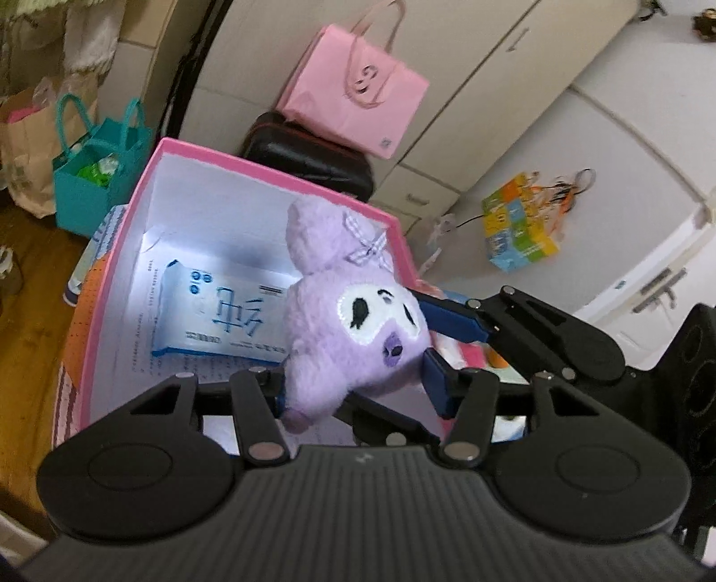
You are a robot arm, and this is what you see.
### depth from camera for the surface at <462, 137>
I need it in mm. Reply in plain English.
Close to 1048 mm.

### depth from camera for the purple plush toy located at <354, 322>
I need it in mm. Reply in plain English.
Close to 128 mm.

### depth from camera for the black case located at <309, 156>
I need it in mm. Reply in plain English.
Close to 772 mm.

### depth from camera for the pink paper bag located at <354, 98>
I need it in mm. Reply in plain English.
Close to 747 mm.

### depth from camera for the open pink box located at <232, 198>
I need it in mm. Reply in plain English.
Close to 240 mm.

